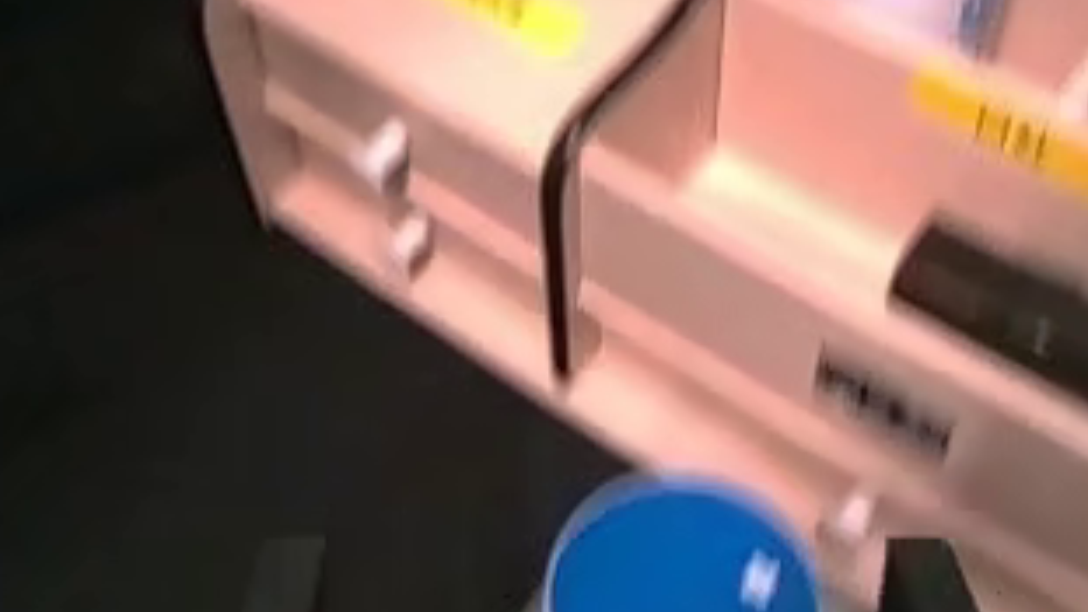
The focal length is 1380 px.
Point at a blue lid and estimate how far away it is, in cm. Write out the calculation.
Position in the image: (683, 603)
Edge pixels: (547, 605), (816, 605)
Apparent size = 816 - 547 = 269 px
True size ≈ 5.1 cm
Depth = focal length × true size / apparent size = 1380 × 5.1 / 269 = 26.2 cm
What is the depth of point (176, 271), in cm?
39.2
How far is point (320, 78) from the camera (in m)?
0.350
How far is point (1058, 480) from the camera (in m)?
0.255
